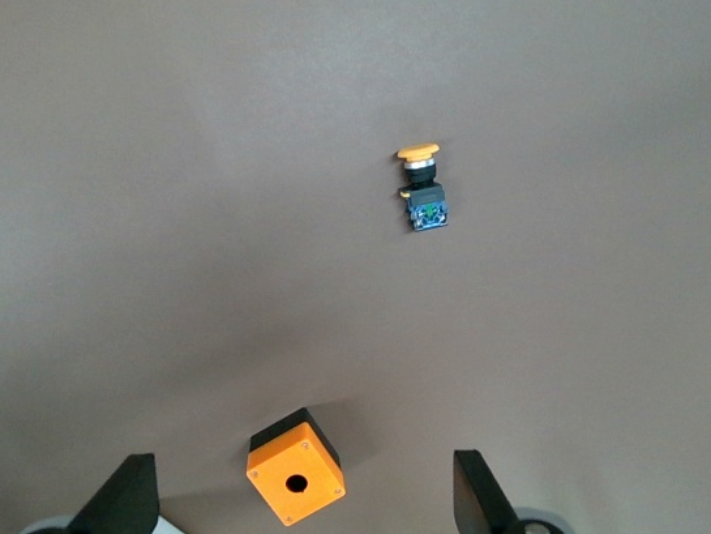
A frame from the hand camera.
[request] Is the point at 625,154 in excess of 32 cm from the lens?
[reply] yes
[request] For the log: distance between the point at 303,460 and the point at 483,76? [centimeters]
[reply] 40.5 cm
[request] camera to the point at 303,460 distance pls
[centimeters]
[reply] 48.5 cm
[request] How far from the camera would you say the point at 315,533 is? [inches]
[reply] 22.9 in
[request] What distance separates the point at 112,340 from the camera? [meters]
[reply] 0.495 m
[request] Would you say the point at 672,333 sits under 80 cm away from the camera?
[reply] yes
